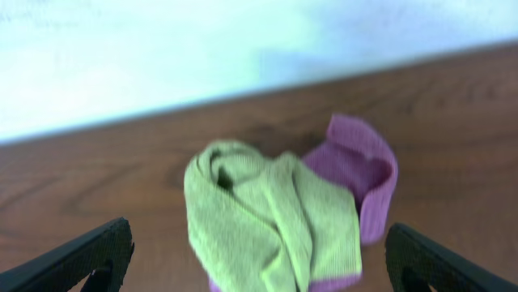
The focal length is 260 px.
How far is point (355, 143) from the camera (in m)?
0.242
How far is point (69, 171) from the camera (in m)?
0.341
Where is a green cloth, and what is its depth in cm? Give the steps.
Pixel: (272, 217)
Edges: (187, 216), (357, 216)
Apparent size = 357 - 187 = 170 px
Real size ~ 14.3 cm
Depth = focal length * real size / apparent size = 260 * 14.3 / 170 = 21.9 cm
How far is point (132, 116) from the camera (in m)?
0.356
